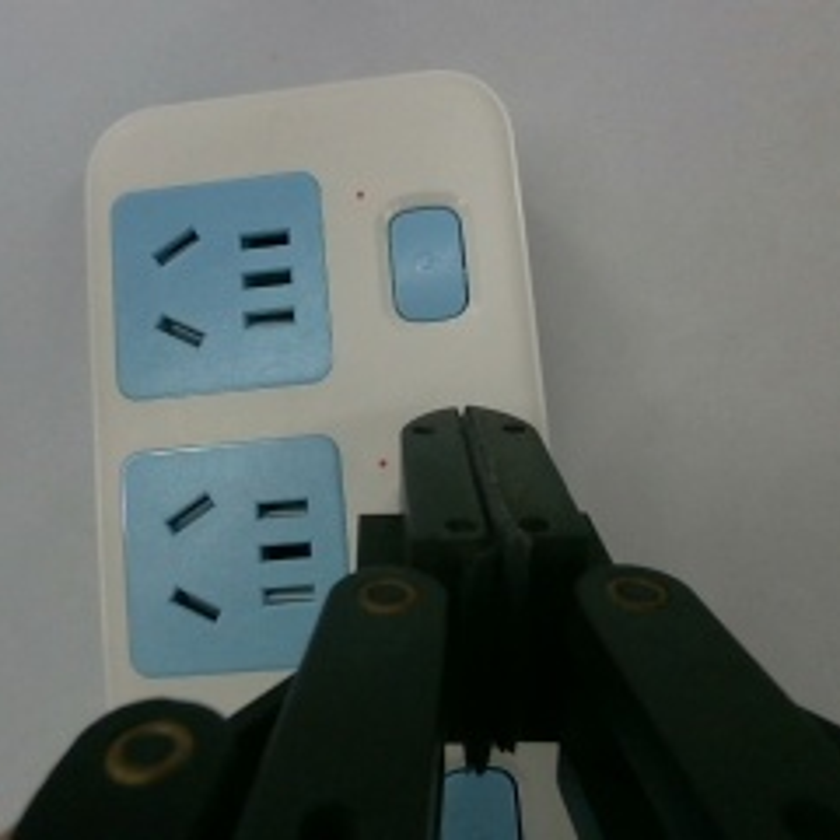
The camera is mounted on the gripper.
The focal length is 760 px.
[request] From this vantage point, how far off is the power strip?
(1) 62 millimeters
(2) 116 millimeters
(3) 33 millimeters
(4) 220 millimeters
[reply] (2) 116 millimeters
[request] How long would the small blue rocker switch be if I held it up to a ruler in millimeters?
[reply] 18 millimeters
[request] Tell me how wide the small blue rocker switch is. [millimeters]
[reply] 11 millimeters
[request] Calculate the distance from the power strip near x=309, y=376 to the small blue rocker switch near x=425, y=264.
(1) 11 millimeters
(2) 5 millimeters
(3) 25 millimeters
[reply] (3) 25 millimeters
